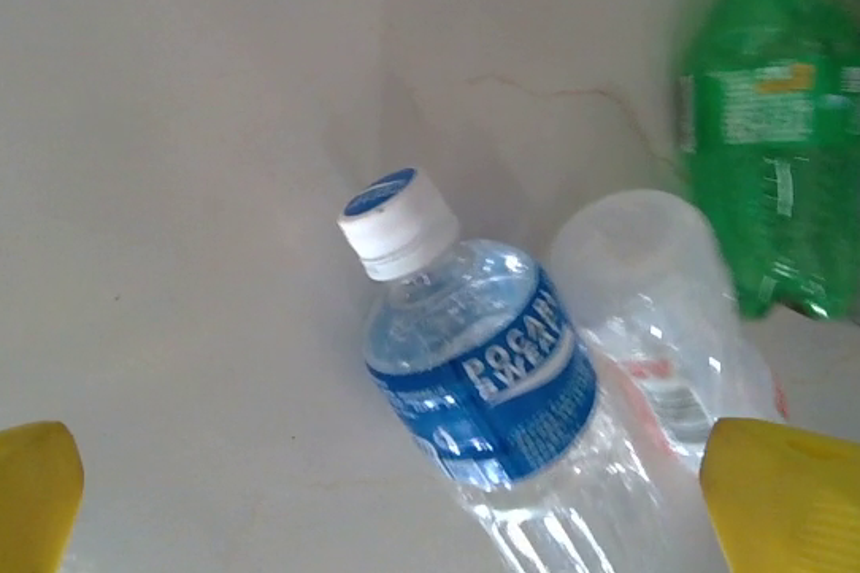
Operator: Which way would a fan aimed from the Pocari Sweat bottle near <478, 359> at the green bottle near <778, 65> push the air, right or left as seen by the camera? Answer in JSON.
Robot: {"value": "right"}
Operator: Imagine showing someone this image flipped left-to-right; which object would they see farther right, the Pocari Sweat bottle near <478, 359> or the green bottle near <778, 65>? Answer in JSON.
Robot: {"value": "the Pocari Sweat bottle"}
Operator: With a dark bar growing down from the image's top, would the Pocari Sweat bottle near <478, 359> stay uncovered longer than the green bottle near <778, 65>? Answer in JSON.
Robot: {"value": "yes"}
